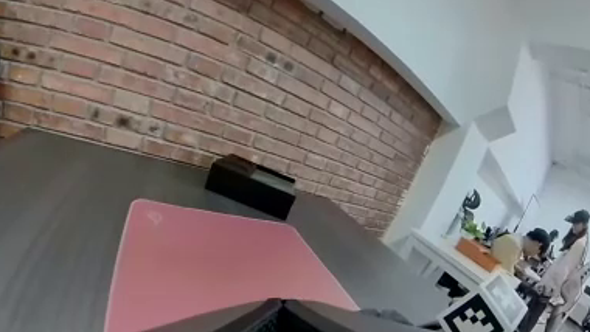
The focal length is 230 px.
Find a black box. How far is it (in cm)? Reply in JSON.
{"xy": [263, 188], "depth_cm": 63.1}
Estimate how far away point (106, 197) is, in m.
0.40
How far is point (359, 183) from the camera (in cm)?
115.0
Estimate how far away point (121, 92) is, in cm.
58.9
